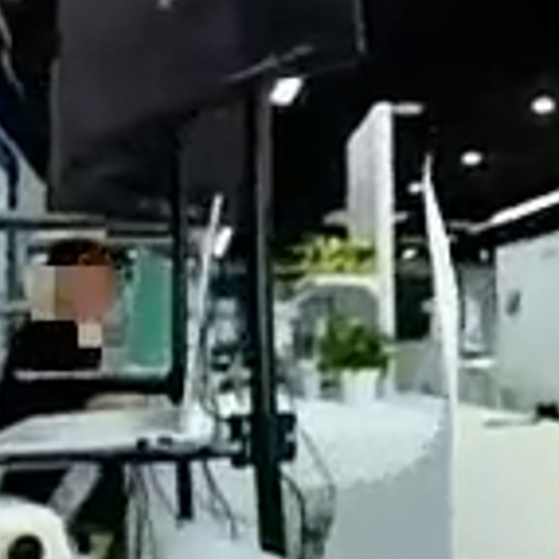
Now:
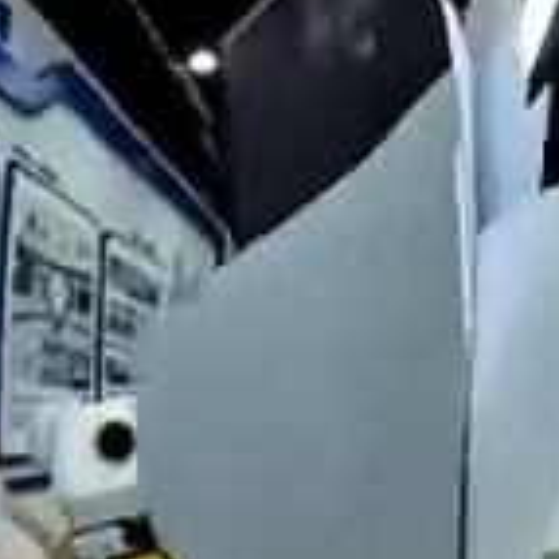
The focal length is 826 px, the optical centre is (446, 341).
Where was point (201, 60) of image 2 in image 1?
out of view
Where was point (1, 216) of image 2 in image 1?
out of view
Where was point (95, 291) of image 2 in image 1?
out of view
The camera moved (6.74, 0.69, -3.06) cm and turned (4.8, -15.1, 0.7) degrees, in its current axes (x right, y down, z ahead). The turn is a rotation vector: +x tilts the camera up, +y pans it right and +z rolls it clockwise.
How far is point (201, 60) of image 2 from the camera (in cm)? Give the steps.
Match in image 1: out of view, so can't triangulate
Depth ~ 372.2 cm
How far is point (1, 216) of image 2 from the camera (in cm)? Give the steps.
Match in image 1: out of view, so can't triangulate
Depth ~ 260.5 cm
